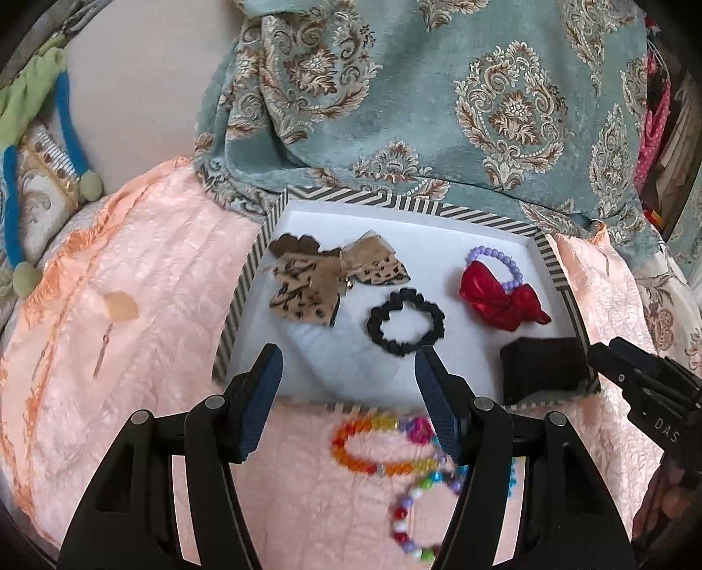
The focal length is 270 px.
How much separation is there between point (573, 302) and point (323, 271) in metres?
0.27

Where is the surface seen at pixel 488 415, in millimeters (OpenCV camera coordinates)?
(43, 39, 67)

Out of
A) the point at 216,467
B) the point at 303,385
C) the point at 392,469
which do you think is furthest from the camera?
the point at 303,385

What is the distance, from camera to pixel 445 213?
0.30 metres

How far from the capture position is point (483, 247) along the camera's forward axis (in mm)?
288

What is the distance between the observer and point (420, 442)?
0.17 meters

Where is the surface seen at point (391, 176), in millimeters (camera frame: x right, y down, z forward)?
(59, -148, 339)

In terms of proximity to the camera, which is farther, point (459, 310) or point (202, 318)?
point (459, 310)

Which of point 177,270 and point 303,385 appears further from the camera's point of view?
point 177,270

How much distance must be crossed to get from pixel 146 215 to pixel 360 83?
1.120 ft

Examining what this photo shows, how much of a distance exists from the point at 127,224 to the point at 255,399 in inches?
14.20

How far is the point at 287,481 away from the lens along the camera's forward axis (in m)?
0.14

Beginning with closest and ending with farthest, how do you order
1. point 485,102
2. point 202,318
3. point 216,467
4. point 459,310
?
point 216,467 → point 202,318 → point 459,310 → point 485,102

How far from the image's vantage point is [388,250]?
0.824 ft

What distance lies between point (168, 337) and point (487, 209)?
1.363 ft

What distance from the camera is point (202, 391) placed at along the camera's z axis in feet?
0.58

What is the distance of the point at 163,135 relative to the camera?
362mm

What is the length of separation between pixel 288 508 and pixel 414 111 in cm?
44.2

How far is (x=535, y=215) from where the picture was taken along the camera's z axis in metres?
0.34

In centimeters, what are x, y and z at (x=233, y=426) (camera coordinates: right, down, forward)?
(-3.3, 4.1, 6.7)

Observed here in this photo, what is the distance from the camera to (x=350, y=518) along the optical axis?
129mm

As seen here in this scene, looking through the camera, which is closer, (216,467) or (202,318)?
(216,467)

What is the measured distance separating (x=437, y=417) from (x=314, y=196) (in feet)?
0.88
